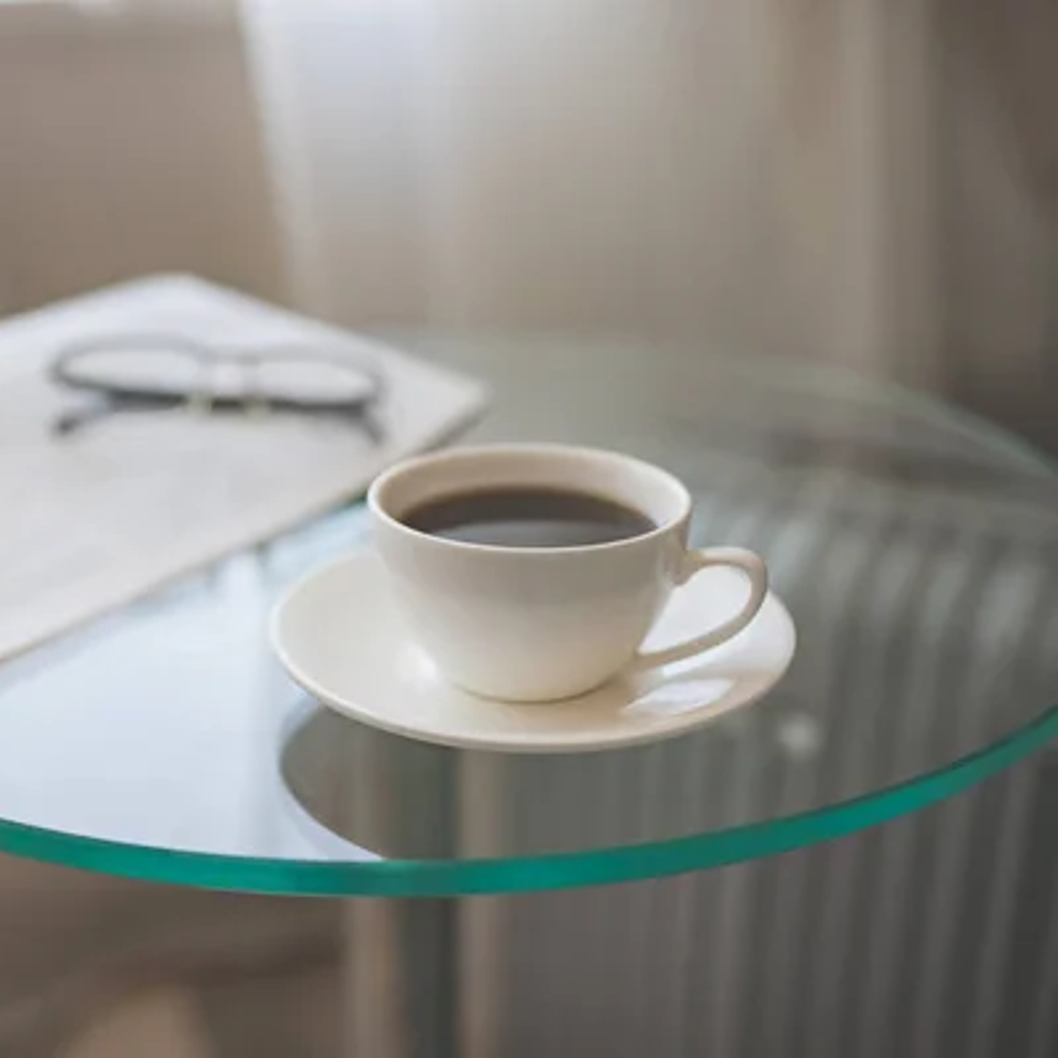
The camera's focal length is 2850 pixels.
From the image, the width of the white coffee cup seen at column 543, row 588 is estimated at 0.076 meters.
The physical width of the cup handle seen at column 728, row 625 comes out to 0.026 meters.
Of the eyeglasses seen at column 215, row 379 and the cup handle seen at column 728, row 625, the one in front from the camera's view is the cup handle.
Measured end to end, the white saucer seen at column 429, row 707 is approximately 0.153 meters.
The longest side of the white coffee cup seen at column 543, row 588 is approximately 0.115 meters.
